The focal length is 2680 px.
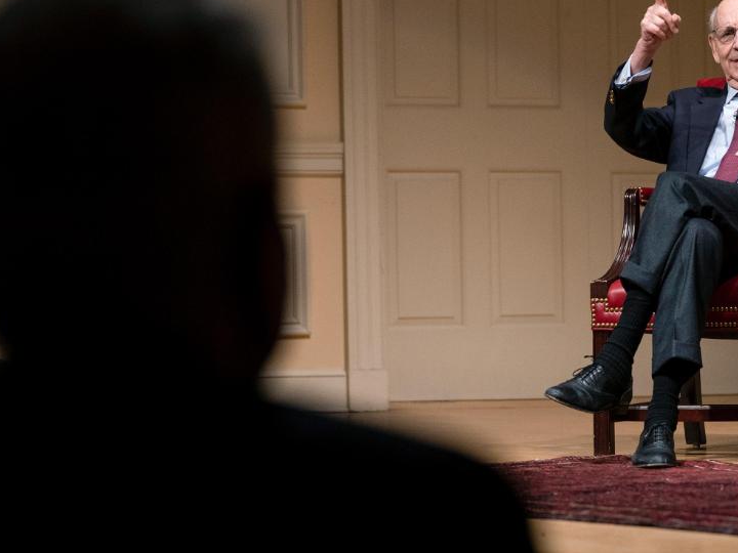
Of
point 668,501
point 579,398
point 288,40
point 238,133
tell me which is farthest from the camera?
point 288,40

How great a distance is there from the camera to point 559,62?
33.7ft

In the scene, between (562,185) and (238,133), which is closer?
(238,133)

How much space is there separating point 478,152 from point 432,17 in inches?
21.0

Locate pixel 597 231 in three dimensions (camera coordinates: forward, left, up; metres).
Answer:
(10.25, -0.87, 0.17)

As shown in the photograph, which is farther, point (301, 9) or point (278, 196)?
point (301, 9)

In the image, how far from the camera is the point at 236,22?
763 millimetres

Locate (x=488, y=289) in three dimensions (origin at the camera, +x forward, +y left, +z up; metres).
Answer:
(10.14, -0.45, -0.05)

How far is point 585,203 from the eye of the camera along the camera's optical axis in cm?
1023

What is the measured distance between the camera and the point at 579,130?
404 inches

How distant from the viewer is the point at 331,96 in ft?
31.8

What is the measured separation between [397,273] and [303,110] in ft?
2.55

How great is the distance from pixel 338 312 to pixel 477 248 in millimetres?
679

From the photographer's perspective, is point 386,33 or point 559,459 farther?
point 386,33

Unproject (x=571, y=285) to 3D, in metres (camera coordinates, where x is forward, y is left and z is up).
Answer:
(10.22, -0.77, -0.03)

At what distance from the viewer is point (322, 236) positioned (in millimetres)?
9697

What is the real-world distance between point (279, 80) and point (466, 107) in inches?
364

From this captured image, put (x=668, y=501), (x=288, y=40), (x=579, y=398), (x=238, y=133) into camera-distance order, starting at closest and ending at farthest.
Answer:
(x=238, y=133), (x=668, y=501), (x=579, y=398), (x=288, y=40)

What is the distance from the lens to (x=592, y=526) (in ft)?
13.7

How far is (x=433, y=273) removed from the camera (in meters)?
10.1

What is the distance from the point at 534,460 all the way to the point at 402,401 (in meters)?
4.19

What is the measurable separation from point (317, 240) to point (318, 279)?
14cm

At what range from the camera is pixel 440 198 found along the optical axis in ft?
33.1
